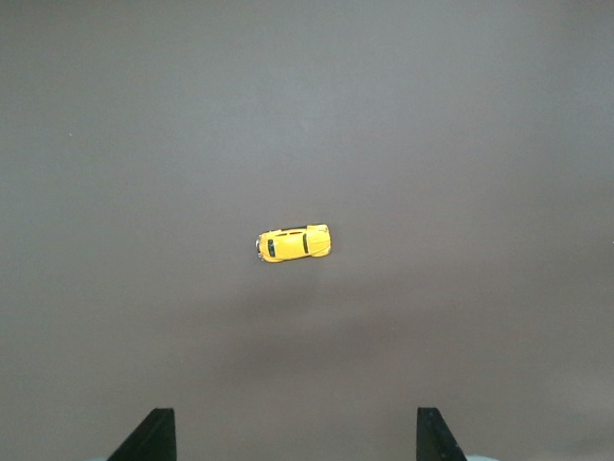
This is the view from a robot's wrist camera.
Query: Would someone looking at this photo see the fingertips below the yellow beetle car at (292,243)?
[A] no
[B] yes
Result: [B]
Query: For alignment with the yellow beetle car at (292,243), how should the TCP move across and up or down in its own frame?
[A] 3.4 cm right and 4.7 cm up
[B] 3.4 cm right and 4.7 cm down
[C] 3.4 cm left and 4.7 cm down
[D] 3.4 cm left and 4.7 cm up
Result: [D]
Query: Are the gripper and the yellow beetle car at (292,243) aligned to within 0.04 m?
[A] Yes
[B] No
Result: [B]
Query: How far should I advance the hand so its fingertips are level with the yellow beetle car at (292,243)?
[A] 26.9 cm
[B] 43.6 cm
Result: [B]
